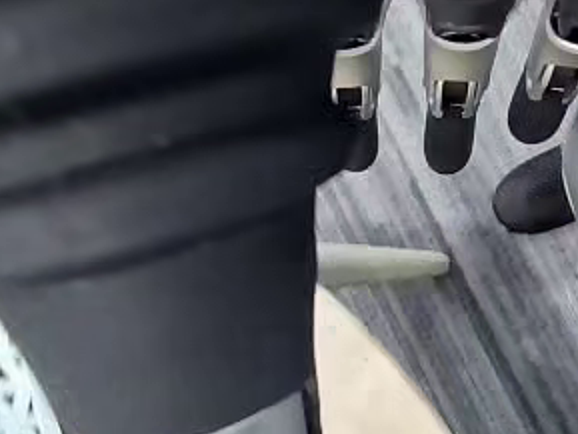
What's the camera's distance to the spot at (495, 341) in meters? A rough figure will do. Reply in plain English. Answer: The spot at (495, 341) appears at a camera distance of 0.57 meters.
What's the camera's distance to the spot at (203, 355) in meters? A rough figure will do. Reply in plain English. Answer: The spot at (203, 355) appears at a camera distance of 0.06 meters.
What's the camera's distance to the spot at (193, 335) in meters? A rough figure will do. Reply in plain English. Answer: The spot at (193, 335) appears at a camera distance of 0.06 meters.
